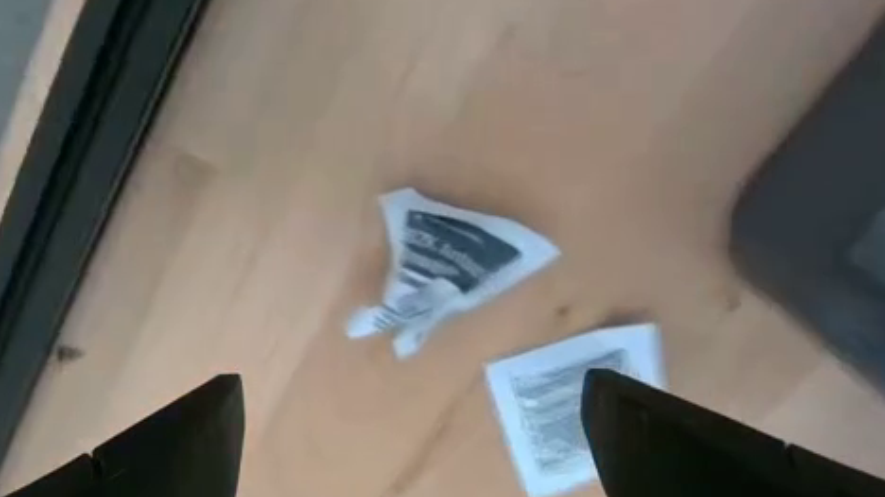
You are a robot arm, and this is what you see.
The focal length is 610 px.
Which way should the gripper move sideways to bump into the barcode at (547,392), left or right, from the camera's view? right
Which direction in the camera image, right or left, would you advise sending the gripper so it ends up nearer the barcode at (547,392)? right
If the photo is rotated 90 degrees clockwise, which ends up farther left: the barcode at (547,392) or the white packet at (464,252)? the barcode
